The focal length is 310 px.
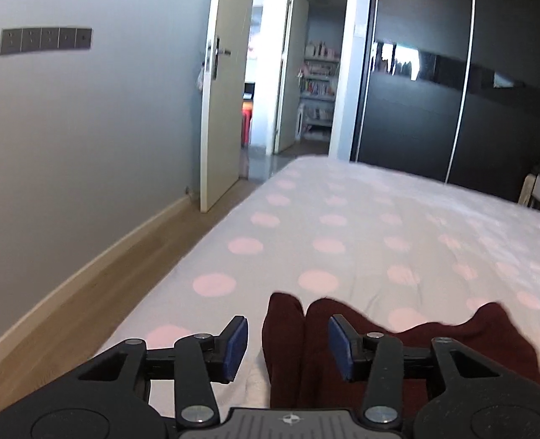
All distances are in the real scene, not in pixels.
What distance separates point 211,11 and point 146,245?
134.0 centimetres

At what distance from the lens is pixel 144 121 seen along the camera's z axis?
1.40m

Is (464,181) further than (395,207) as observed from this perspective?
Yes

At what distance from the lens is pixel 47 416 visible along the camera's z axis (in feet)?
0.15

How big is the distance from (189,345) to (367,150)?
2403 millimetres

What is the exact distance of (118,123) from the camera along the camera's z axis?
49.00 inches

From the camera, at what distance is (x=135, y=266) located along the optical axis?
135.2 cm

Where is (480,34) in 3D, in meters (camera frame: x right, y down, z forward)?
(1.533, -1.453, 1.657)

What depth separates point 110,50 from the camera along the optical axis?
3.484 ft

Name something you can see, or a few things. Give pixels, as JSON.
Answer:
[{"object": "dark maroon knit garment", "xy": [468, 337]}]

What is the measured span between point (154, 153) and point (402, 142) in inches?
68.36

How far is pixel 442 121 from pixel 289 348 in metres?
2.38

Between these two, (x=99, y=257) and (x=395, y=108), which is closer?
(x=99, y=257)

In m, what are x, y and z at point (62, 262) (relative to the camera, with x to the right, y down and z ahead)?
(-0.845, 0.152, 1.063)

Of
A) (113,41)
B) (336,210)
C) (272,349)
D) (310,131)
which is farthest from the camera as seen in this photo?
(310,131)

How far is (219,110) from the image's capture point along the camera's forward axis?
189.0 centimetres

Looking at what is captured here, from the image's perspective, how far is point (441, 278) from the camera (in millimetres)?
586

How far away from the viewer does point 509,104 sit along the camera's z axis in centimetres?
176.8
